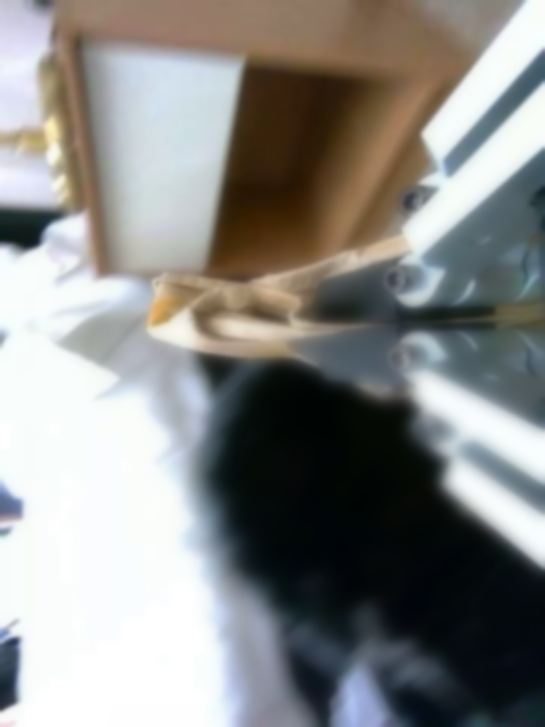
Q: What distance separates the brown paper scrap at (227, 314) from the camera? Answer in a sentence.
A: Its depth is about 5.1 inches.
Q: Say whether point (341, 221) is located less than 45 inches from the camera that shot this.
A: yes
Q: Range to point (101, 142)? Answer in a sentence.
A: Its depth is about 19.9 inches.
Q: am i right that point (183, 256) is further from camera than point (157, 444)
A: yes
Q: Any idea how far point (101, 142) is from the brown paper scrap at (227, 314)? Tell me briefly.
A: Best guess: 19.6 inches.
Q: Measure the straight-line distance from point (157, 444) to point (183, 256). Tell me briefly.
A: approx 14.0 inches
